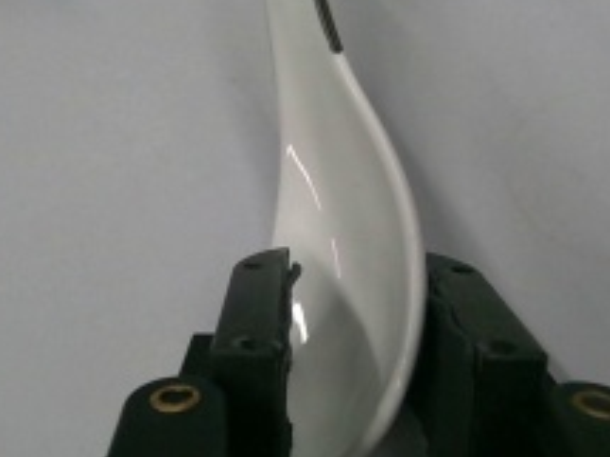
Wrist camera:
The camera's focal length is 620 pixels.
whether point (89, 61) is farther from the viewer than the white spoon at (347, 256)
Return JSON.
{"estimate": true}
